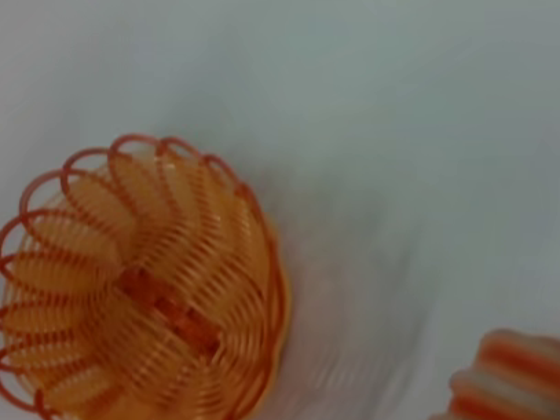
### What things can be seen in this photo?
There is a woven basket with a looped rim and part of a striped, ridged object on a plain surface.

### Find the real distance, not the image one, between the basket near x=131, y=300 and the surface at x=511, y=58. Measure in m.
approximately 0.209 m

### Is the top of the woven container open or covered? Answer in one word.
Open

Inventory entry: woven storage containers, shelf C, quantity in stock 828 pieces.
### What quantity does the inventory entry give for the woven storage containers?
828 pieces

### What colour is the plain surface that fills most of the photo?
The surface is pale grey.

